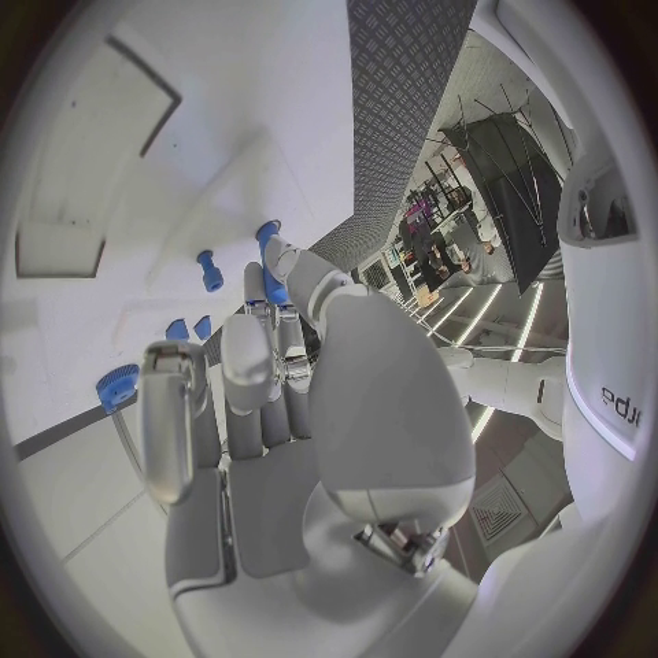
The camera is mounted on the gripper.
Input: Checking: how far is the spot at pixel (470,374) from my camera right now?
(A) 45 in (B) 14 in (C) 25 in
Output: B
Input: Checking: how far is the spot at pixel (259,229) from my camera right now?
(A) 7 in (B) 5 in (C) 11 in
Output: B
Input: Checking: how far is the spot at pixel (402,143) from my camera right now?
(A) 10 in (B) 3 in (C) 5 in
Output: C
